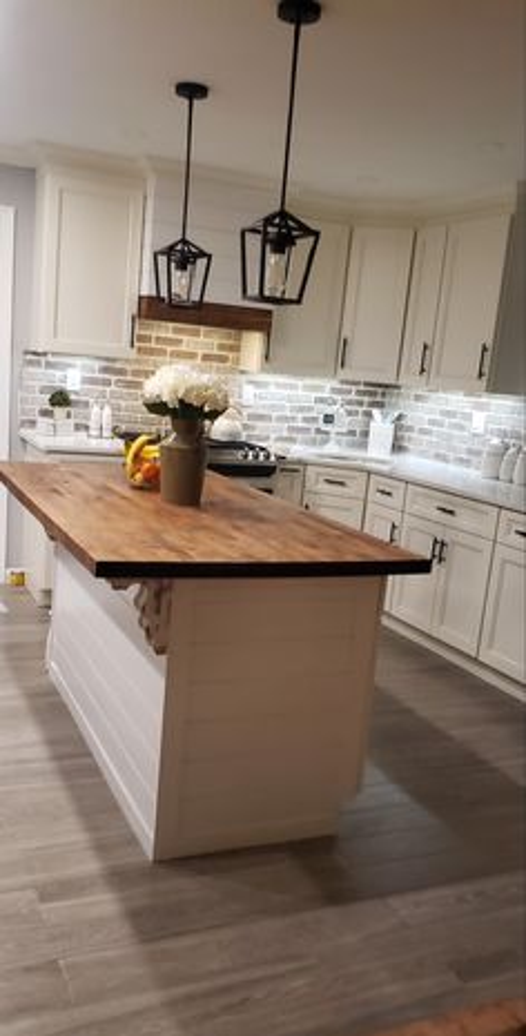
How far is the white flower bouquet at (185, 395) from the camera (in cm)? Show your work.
Edges: (143, 388), (229, 395)
Actual span ~ 27.9 cm
Span in the image = sqrt((229 - 143)**2 + (395 - 388)**2) = 86 px
Focal length ~ 850 px
Depth = focal length * actual span / span in the image = 850 * 27.9 / 86 = 275.8 cm
